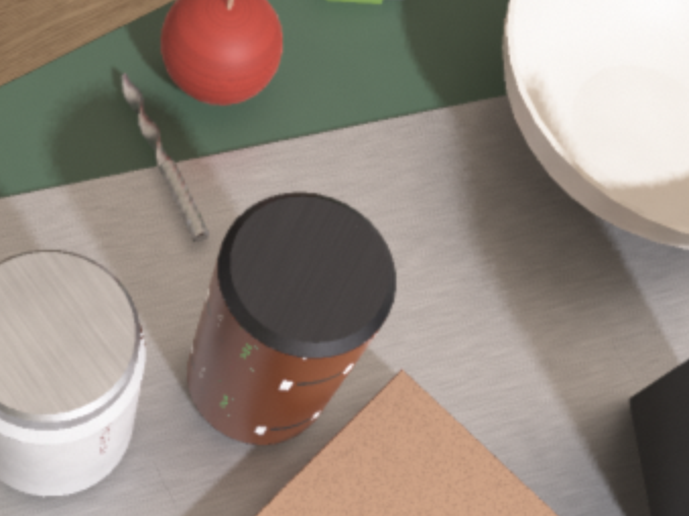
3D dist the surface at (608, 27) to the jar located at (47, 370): 387 millimetres
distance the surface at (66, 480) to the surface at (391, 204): 220 millimetres
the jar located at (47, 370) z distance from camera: 373 millimetres
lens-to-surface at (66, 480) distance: 434 millimetres
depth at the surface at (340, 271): 401 millimetres
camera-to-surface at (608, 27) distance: 627 millimetres
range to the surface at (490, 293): 552 millimetres
